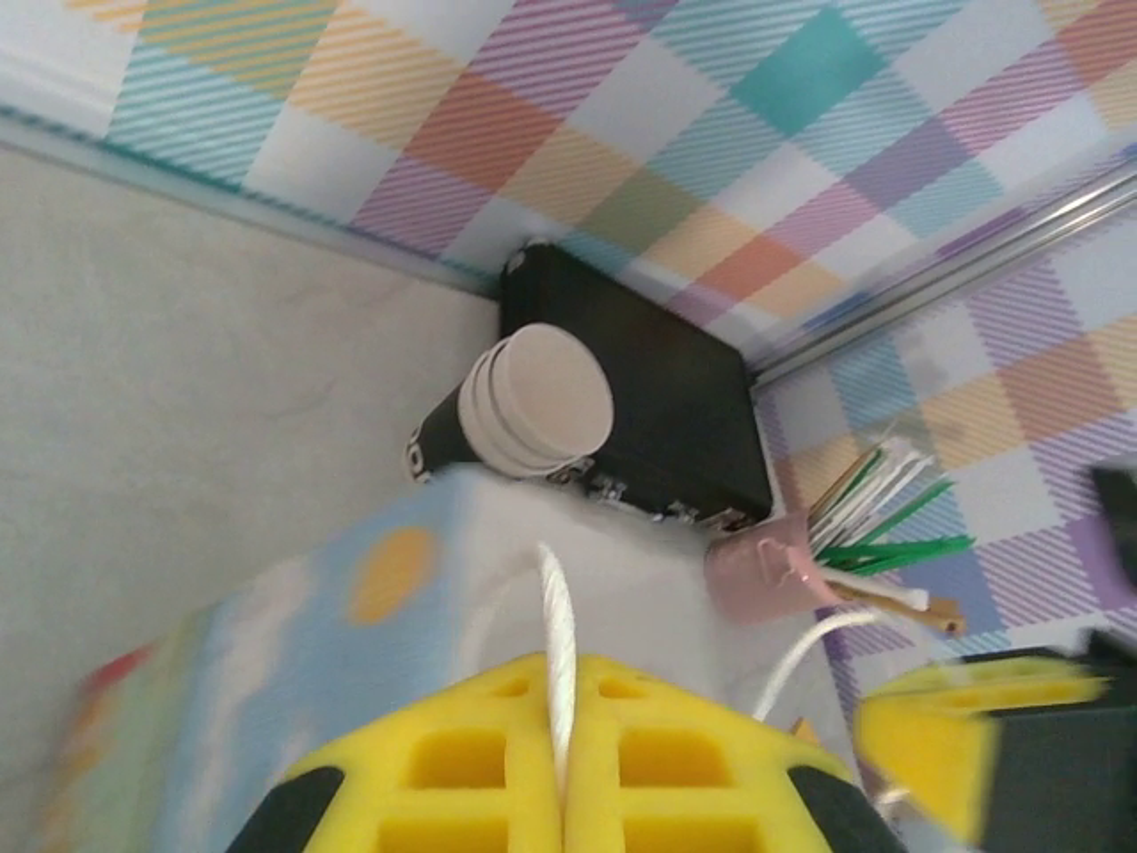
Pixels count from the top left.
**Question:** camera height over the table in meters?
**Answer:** about 0.42m

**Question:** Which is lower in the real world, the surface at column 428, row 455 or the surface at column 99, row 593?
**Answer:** the surface at column 99, row 593

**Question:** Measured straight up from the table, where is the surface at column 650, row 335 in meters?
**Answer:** about 0.07m

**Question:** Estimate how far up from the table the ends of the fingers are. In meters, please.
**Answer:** about 0.34m

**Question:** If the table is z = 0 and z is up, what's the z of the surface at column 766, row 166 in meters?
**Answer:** about 0.23m

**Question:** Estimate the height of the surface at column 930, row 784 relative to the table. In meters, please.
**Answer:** about 0.32m

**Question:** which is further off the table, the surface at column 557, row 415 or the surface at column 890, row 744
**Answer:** the surface at column 890, row 744

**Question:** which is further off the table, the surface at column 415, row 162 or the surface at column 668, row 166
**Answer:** the surface at column 668, row 166

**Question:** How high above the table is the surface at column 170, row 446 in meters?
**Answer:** about 0.00m

